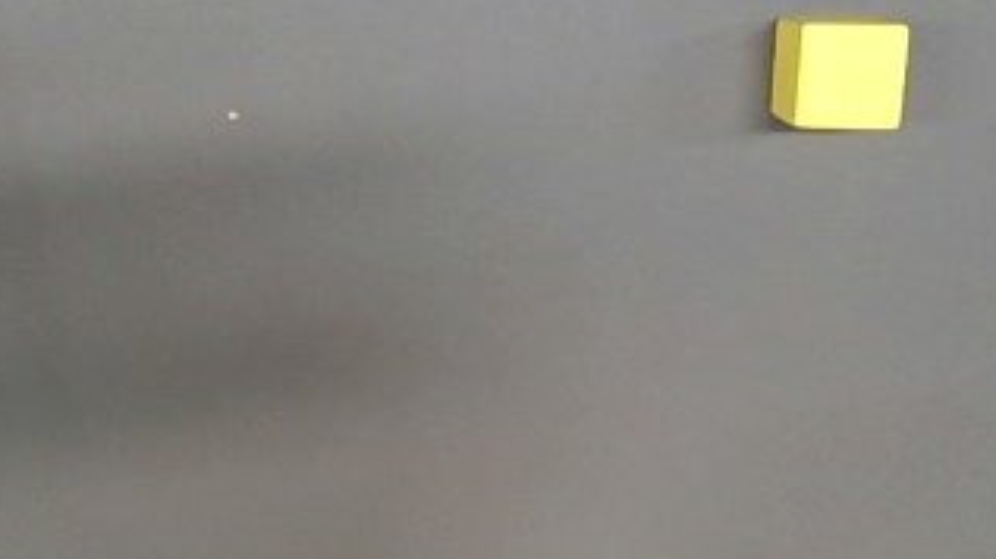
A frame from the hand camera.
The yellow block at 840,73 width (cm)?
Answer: 6.1
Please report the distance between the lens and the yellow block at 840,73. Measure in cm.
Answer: 56.0
